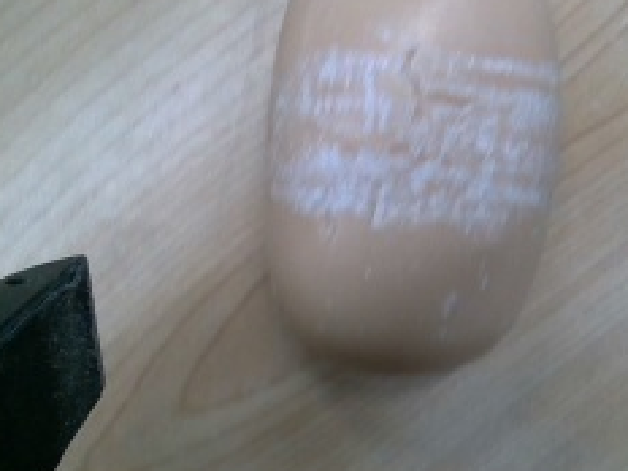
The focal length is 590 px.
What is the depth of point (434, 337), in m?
0.116
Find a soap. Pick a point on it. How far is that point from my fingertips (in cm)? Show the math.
Where the fingertips would meet: at (380, 278), depth ≈ 11.2 cm
Soap: at (412, 147), depth ≈ 10.6 cm
Forward = object depth − fingertip depth = 10.6 − 11.2 = -0.6 cm
Right of the fingertips ≈ 0.6 cm
Down from the fingertips ≈ -2.4 cm
Distance = √(forward² + right² + down²) = √((-0.6)² + 0.6² + (-2.4)²) = 2.5 cm
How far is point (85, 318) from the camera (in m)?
0.085
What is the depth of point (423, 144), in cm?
10.6
